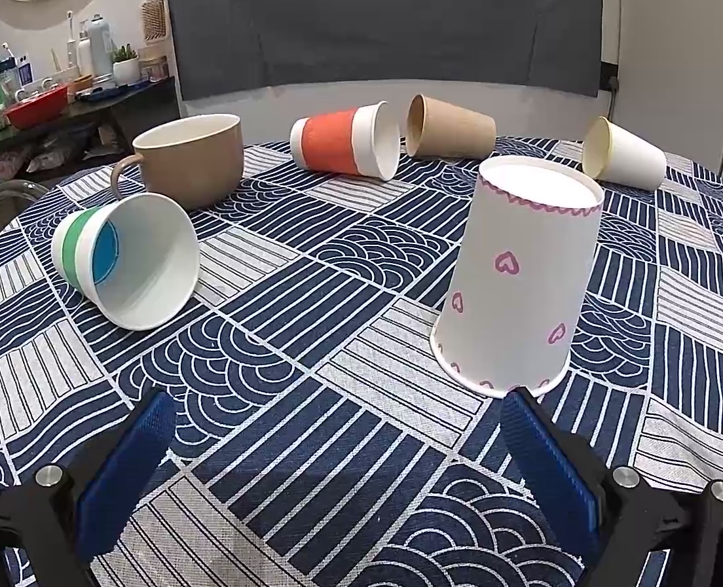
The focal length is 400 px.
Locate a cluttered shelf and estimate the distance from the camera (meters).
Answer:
(55, 114), 0.654 meters

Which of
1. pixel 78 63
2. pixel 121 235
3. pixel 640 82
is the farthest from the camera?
pixel 640 82

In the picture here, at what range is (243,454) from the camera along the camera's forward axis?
0.499 ft

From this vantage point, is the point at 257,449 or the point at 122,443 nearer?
the point at 122,443

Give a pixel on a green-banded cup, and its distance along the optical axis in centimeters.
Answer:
(128,258), 25.1 centimeters

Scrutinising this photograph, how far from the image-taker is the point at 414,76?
904 millimetres

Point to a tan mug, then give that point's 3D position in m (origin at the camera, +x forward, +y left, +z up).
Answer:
[193,160], at (0.290, 0.133, 0.106)

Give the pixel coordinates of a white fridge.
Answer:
[704, 62]

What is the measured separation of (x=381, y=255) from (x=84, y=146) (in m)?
0.853

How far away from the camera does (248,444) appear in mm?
156

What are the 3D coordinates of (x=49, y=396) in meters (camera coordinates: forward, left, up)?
(0.163, 0.165, -0.057)

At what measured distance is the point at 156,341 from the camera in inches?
7.99

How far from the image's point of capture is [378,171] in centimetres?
35.3

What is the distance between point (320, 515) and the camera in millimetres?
132

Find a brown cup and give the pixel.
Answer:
(448, 135)

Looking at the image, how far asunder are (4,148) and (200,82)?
1.746ft

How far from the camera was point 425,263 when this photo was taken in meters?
0.262

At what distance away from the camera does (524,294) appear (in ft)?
0.485

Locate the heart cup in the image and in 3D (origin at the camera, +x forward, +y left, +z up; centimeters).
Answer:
(524,278), at (14.5, -6.2, 0.5)

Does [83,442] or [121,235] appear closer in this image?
[83,442]

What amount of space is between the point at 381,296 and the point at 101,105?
77.8 cm

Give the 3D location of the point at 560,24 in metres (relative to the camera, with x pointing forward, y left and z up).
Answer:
(0.820, -0.559, 0.720)
